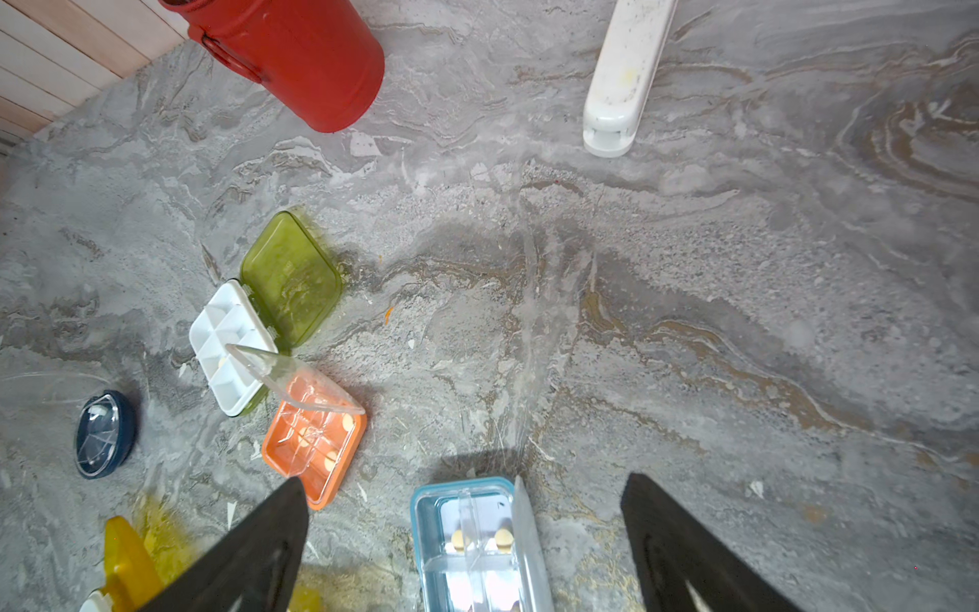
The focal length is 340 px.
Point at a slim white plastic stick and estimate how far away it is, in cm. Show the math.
Location: (640, 26)
Edges: (596, 65), (650, 82)
Apparent size = sqrt((650 - 596)^2 + (82 - 65)^2) = 57 px
Physical size ≈ 3.0 cm
Depth = focal length * physical size / apparent size = 340 * 3.0 / 57 = 17.9 cm
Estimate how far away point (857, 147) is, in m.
0.17
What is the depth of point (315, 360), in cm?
27.0
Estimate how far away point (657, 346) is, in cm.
19.0
